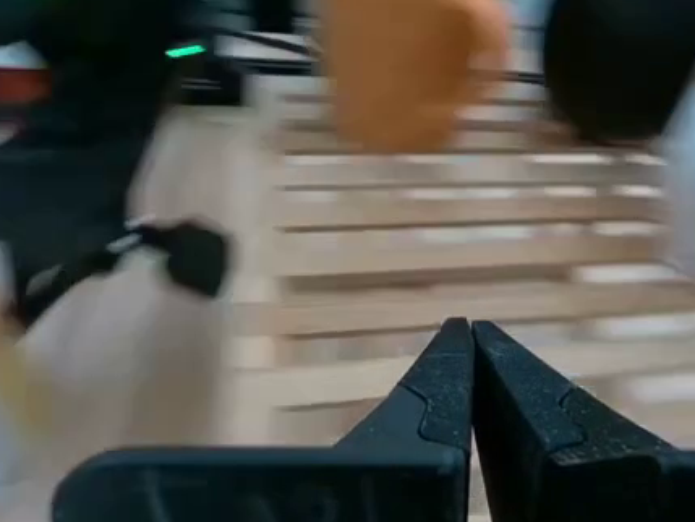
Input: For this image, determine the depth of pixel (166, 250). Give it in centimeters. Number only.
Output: 30.3
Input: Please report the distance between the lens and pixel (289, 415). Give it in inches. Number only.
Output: 6.6
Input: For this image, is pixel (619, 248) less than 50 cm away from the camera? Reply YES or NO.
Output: YES
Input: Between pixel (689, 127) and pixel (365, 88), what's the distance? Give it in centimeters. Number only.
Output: 13.6
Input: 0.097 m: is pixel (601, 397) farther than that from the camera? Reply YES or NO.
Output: YES
